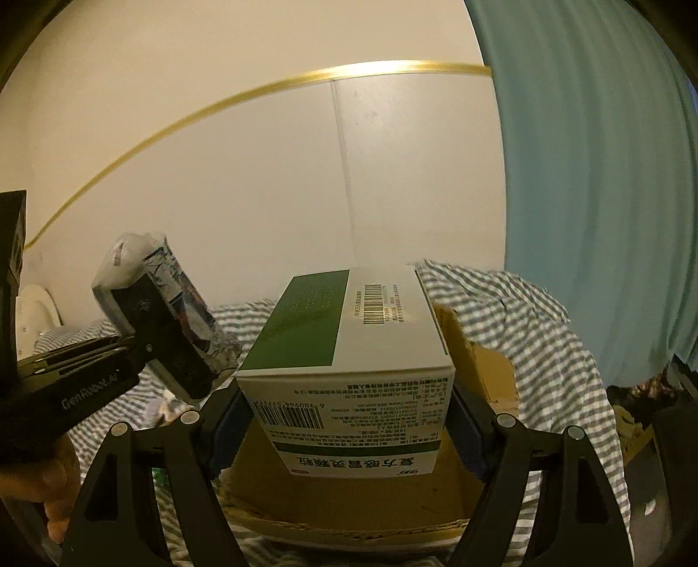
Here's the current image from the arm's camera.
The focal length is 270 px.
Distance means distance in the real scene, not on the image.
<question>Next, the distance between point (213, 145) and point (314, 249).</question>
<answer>~32.2 cm.</answer>
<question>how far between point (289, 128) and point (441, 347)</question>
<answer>~50.0 cm.</answer>
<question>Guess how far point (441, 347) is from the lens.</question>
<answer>~8.4 cm.</answer>
